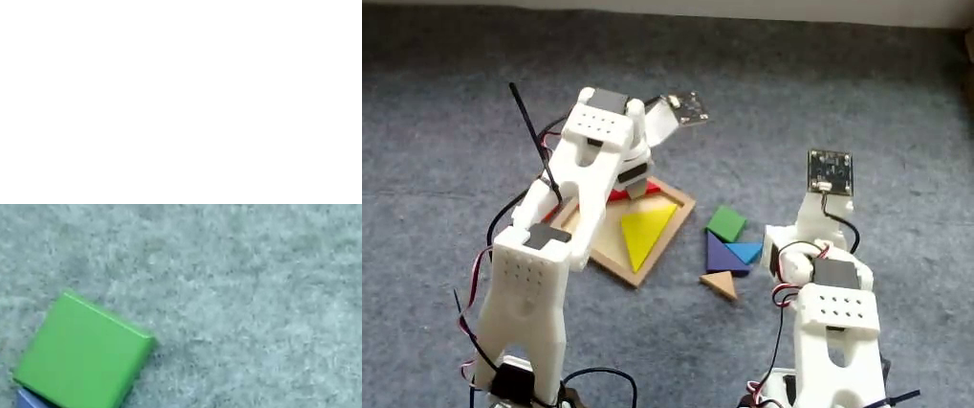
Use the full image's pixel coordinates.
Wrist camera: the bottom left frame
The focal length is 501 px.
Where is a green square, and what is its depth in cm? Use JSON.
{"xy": [85, 357], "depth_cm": 16.6}
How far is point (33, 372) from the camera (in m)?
0.166
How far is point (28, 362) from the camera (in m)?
0.167
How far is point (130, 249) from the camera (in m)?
0.180
